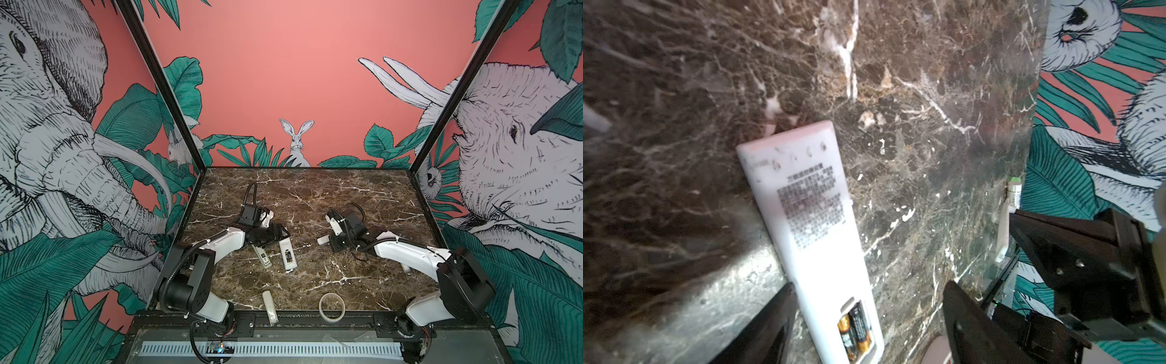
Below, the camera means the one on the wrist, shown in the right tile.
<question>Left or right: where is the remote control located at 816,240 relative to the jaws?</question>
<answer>Left</answer>
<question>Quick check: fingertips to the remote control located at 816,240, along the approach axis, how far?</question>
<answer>Roughly 2.7 cm</answer>
